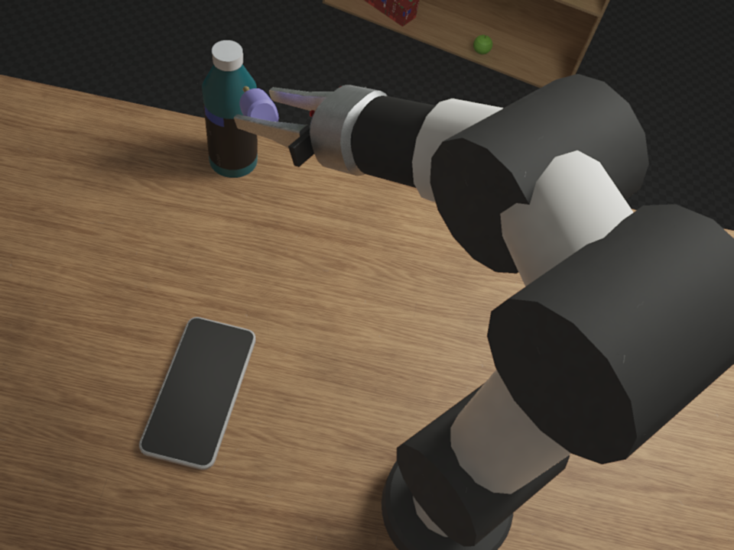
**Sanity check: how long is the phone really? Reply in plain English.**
The real-world length of the phone comes to approximately 14.7 cm.

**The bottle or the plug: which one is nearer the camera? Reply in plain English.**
Of the bottle and the plug, the shallower in depth is the plug.

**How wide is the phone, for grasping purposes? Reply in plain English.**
The phone is approximately 7.2 cm in width.

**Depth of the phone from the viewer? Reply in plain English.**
The estimated depth of the phone from the camera is 73.6 cm.

